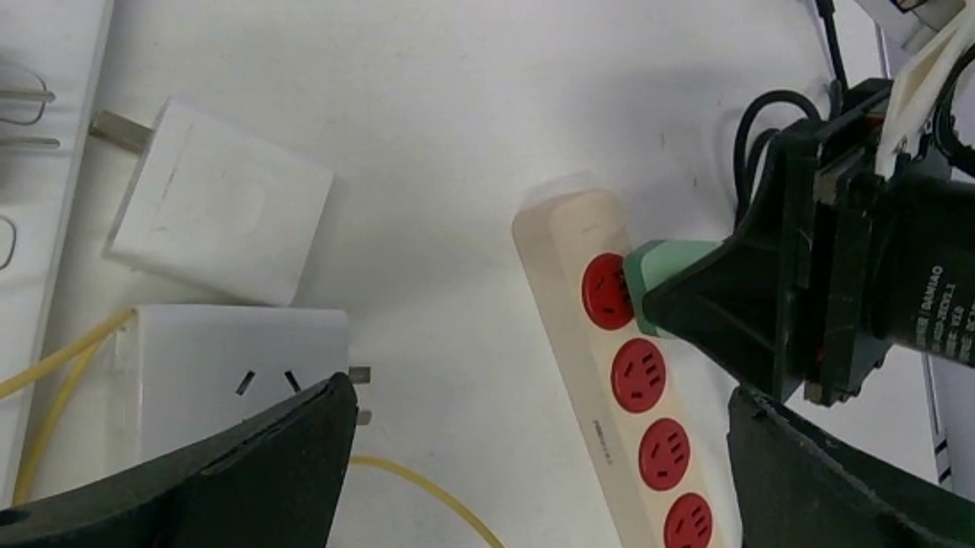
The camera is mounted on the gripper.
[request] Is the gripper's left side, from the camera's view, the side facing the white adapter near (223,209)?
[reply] Yes.
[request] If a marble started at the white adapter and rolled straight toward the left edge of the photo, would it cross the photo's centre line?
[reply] No.
